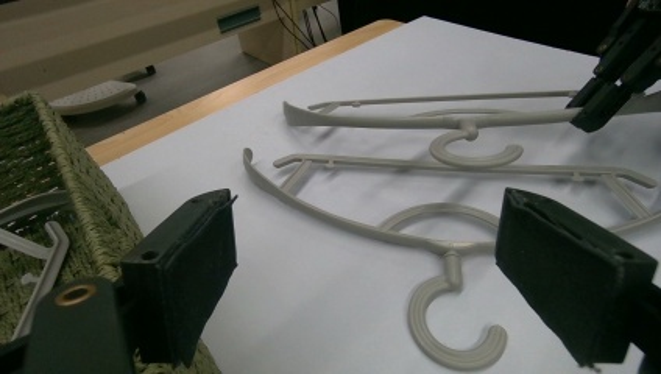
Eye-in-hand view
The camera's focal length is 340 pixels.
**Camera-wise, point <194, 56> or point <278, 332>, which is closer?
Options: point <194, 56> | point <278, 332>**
point <278, 332>

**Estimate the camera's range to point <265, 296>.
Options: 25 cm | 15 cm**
25 cm

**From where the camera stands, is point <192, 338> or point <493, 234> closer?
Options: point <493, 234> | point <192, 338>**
point <192, 338>

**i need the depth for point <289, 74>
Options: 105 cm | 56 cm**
56 cm

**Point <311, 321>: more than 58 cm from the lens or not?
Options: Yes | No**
No

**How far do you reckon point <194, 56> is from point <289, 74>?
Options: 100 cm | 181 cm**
181 cm

